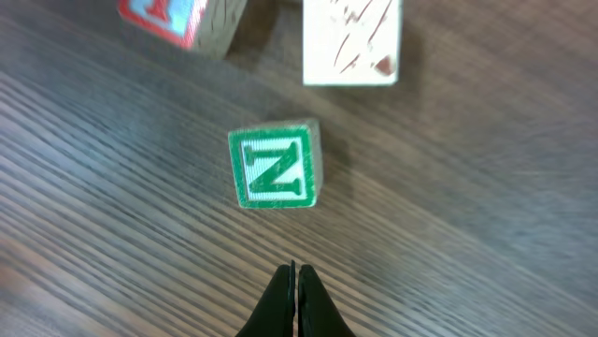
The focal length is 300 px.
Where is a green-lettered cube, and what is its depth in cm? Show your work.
Pixel: (275, 149)
Edges: (272, 124), (281, 206)
Apparent span = √((281 - 272)² + (206 - 124)²) = 82 px
Actual span ≈ 3.0 cm
Depth = focal length × actual span / apparent span = 300 × 3.0 / 82 = 11.0 cm
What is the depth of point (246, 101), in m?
0.135
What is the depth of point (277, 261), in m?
0.153
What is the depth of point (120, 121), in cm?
14.8
